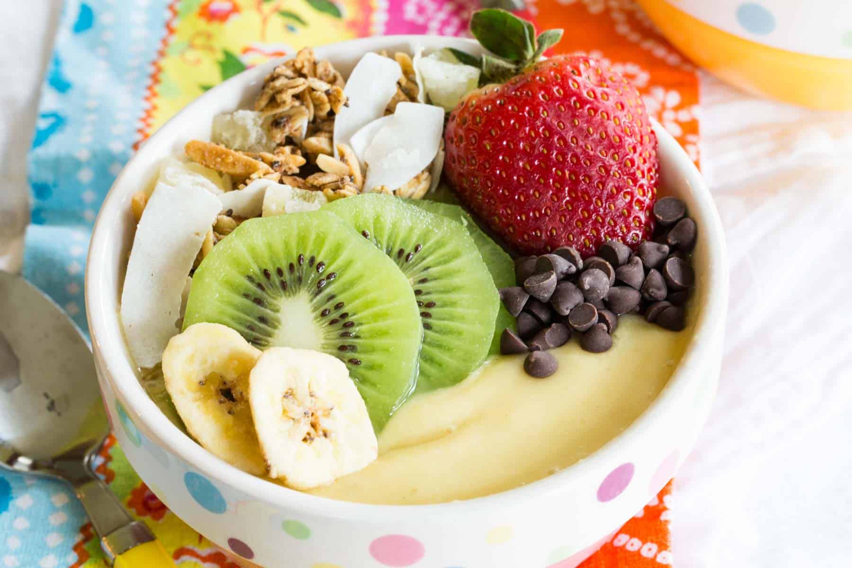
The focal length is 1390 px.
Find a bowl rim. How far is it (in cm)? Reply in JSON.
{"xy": [356, 510], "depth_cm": 24.4}
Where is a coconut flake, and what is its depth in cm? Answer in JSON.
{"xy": [162, 266], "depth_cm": 28.3}
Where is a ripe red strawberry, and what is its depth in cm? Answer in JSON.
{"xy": [556, 156], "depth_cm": 28.9}
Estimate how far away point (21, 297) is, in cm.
33.3
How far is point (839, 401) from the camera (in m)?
0.321
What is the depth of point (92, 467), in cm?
31.1
